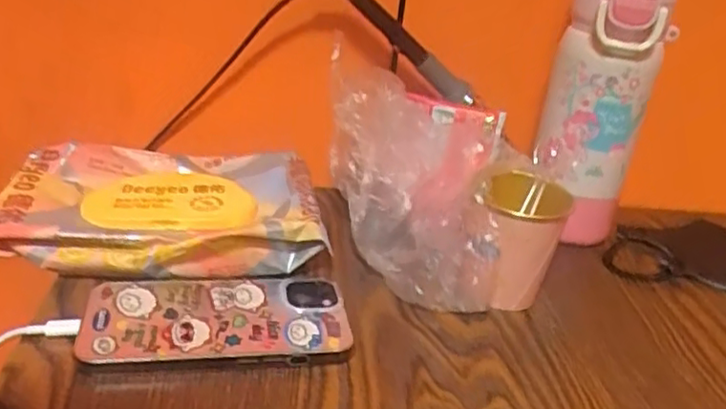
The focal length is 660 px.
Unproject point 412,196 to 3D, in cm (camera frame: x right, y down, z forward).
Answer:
(3.3, -0.5, 44.3)

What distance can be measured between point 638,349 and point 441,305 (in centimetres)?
12.3

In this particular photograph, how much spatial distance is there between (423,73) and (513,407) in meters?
0.28

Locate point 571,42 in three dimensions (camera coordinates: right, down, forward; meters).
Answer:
(0.141, -0.110, 0.445)

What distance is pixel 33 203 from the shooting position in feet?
1.43

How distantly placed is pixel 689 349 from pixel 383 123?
24.4cm

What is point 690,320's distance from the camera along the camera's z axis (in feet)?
1.44

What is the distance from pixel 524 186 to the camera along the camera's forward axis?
42.9 centimetres

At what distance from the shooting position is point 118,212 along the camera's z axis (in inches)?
17.22

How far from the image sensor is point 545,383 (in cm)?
36.5

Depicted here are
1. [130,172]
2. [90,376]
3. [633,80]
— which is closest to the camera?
[90,376]

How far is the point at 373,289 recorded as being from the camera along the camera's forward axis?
1.452 feet

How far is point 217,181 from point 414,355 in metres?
0.20

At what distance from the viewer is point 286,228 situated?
42.9cm

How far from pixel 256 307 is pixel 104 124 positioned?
12.32 inches

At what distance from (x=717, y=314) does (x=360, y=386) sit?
26.2cm

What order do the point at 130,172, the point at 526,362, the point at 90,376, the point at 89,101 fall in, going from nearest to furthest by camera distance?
the point at 90,376 → the point at 526,362 → the point at 130,172 → the point at 89,101

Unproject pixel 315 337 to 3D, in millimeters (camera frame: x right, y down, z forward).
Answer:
(-27, 76, 373)

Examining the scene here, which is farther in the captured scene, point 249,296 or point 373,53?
point 373,53

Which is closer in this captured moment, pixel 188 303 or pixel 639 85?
pixel 188 303

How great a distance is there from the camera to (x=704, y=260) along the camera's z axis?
48.8 centimetres

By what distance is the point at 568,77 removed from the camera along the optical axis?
0.46 meters

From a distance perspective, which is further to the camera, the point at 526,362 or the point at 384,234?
the point at 384,234
